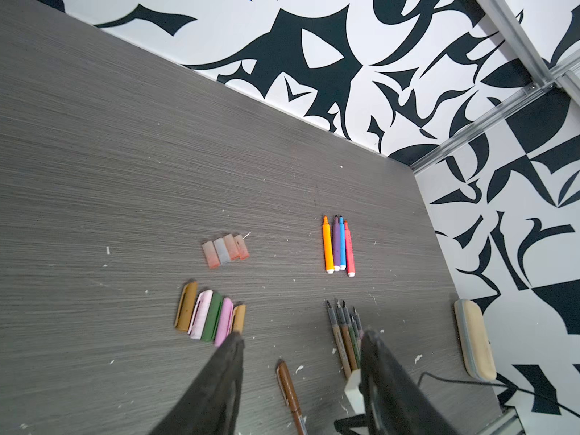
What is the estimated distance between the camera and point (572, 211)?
577 mm

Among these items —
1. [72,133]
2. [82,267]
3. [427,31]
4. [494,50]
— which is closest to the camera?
[82,267]

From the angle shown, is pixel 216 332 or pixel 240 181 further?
pixel 240 181

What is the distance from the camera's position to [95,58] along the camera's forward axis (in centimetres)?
41.1

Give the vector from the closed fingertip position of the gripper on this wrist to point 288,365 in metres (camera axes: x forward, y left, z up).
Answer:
(0.282, 0.004, -0.163)

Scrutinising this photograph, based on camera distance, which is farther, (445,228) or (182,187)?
(445,228)

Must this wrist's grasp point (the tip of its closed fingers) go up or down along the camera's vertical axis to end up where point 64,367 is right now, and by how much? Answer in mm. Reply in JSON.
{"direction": "down", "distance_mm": 95}

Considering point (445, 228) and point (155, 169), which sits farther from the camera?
point (445, 228)

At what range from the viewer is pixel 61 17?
409 mm

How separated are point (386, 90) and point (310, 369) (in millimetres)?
648

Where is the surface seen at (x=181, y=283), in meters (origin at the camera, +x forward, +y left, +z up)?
(0.348, 0.150, -0.085)

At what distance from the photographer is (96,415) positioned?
26.2cm

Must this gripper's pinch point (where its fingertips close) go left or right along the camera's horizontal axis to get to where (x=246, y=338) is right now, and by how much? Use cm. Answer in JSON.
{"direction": "left", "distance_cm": 6.6}

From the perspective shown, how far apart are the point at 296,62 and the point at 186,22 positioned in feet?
0.771

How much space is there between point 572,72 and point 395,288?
70.6 cm

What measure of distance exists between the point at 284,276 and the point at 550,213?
72.8 cm

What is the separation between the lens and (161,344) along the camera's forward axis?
0.311m

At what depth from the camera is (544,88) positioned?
2.071 feet

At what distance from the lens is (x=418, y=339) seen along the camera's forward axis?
555 mm

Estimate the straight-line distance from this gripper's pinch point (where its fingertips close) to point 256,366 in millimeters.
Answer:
304

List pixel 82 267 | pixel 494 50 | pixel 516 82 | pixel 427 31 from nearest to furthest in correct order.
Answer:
pixel 82 267
pixel 427 31
pixel 494 50
pixel 516 82

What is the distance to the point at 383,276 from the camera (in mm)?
578

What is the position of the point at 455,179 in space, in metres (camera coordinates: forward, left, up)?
(0.825, -0.584, 0.126)

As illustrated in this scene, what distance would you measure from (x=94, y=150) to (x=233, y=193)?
0.205 metres

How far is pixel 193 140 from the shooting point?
17.65 inches

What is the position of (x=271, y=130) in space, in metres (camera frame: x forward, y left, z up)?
(0.573, 0.042, 0.194)

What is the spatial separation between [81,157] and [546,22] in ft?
3.133
